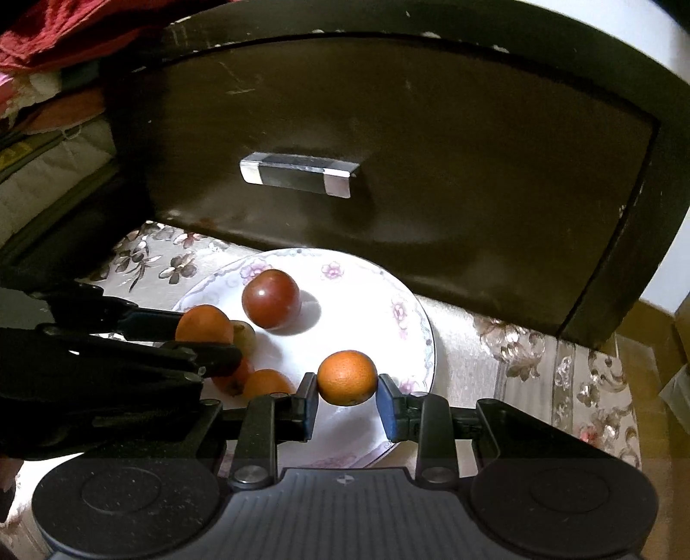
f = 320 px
What is the depth value of the orange fruit located at (347, 377)?
Options: 0.130 metres | 0.076 metres
0.130 metres
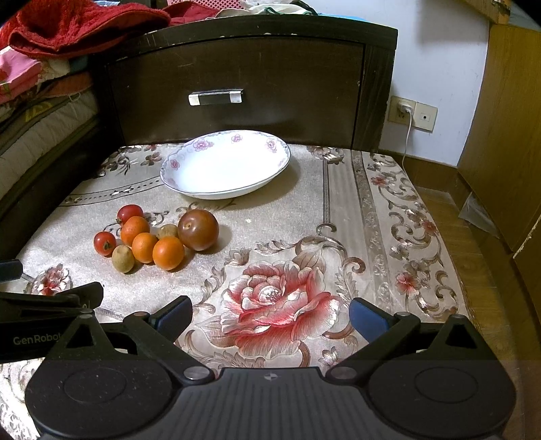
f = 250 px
What is the depth value of the empty white floral plate located at (224, 164)?
Options: 0.185 metres | 0.361 metres | 0.705 metres
0.361 metres
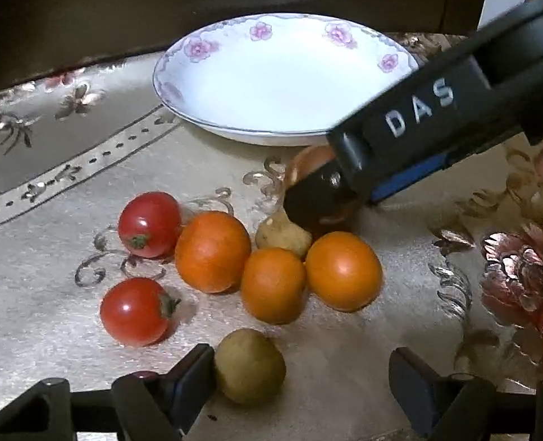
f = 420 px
What is the depth value of the beige embroidered cloth located at (18, 227)?
Options: 0.352 metres | 0.952 metres | 0.214 metres | 0.579 metres
0.214 metres
